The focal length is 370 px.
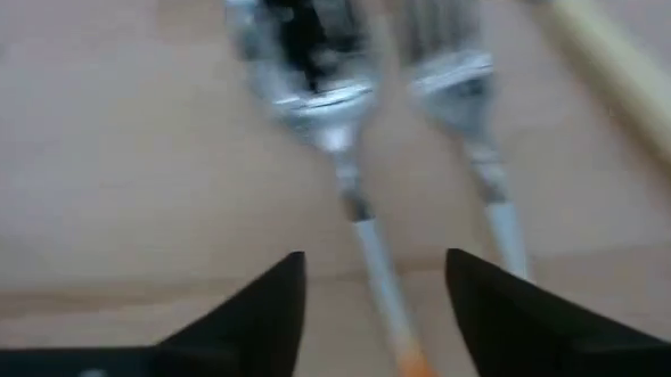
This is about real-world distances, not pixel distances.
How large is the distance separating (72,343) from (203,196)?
0.079 m

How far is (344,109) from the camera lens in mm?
124

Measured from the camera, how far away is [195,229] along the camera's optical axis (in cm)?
13.8

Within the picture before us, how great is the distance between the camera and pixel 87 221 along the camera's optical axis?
5.43 inches

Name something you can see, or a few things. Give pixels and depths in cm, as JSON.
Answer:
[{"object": "spoon", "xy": [312, 85], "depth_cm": 12.2}, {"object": "pale yellow-handled utensil", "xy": [621, 67], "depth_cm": 13.3}, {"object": "fork", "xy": [466, 97], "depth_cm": 13.3}]

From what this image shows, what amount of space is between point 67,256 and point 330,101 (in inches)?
4.54

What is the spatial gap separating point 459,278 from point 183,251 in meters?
0.100

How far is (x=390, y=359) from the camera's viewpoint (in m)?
0.142

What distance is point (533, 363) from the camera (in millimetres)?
65

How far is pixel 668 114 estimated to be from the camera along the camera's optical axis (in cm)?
13.4

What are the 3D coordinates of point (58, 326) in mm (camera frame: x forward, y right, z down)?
(142, -108, 54)

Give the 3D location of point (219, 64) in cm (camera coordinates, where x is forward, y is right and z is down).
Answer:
(13.3, -4.1, -4.4)

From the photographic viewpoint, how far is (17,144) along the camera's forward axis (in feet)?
0.445

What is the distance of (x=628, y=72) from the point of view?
0.133m

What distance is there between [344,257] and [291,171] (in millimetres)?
38
